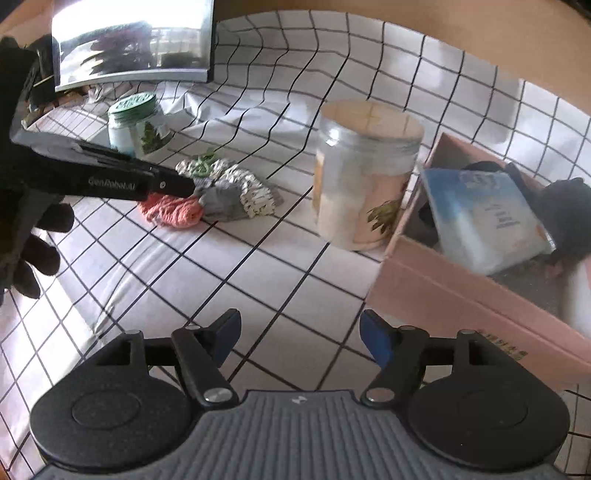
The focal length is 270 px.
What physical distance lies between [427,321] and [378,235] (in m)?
0.075

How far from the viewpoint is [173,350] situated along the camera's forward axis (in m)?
0.078

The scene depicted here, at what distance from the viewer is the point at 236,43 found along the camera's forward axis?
0.321m

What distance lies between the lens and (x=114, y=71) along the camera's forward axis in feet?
1.058

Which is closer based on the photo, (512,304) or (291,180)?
(512,304)

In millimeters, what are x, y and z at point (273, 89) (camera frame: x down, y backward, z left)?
(-215, -319, 36)

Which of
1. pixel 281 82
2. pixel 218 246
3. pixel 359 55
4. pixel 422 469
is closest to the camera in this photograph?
pixel 422 469

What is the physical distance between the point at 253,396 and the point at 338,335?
118mm

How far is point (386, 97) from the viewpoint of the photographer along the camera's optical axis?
28.1 centimetres

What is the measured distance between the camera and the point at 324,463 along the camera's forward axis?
0.037m

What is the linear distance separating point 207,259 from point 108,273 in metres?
0.089

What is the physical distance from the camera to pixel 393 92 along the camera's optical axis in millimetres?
274

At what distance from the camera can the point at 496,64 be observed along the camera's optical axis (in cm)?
19.4

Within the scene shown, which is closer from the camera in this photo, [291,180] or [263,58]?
[291,180]

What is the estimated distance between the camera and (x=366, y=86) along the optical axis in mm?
283

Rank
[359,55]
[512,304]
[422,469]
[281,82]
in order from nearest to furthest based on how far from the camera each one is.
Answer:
[422,469] < [512,304] < [359,55] < [281,82]

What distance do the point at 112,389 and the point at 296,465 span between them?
0.153ft

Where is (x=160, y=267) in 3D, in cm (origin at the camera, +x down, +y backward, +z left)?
(1.3, -19.1, 10.8)

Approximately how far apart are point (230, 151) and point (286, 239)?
6.19 inches

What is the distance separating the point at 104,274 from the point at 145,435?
196mm

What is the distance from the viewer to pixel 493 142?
9.92 inches

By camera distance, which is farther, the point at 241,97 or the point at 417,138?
the point at 241,97

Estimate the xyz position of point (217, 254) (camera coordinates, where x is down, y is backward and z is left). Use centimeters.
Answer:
(0.3, -20.2, 6.4)
